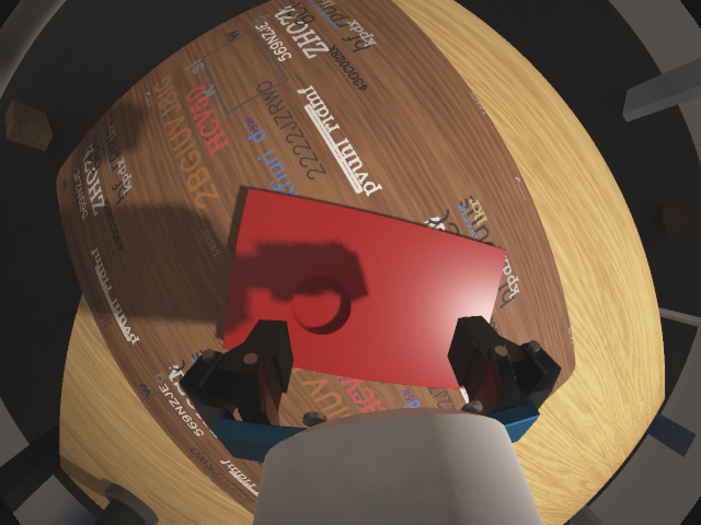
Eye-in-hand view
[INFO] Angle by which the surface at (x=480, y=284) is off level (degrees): 0 degrees
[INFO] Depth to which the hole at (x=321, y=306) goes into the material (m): 0.007m
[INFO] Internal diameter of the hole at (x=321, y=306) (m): 0.034m
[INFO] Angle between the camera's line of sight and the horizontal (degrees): 85 degrees
